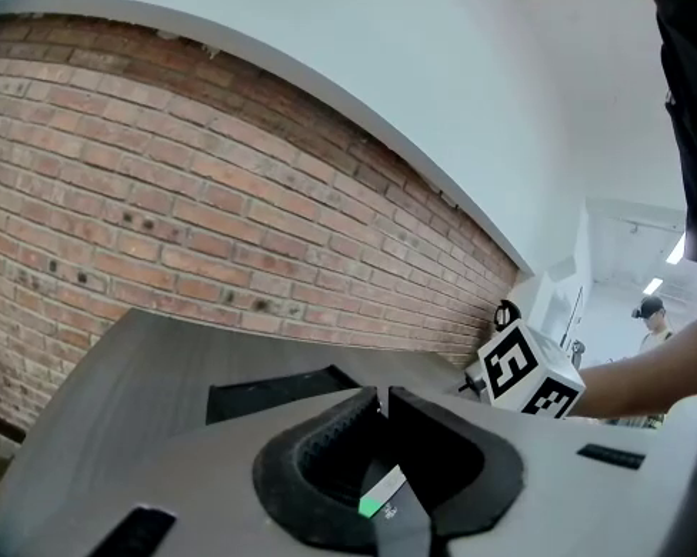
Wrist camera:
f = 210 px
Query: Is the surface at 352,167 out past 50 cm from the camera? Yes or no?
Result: yes
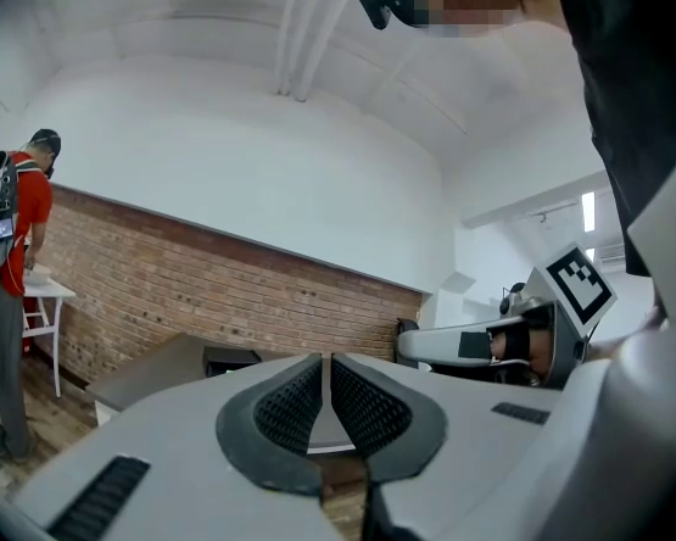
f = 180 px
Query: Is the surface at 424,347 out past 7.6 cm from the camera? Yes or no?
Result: yes
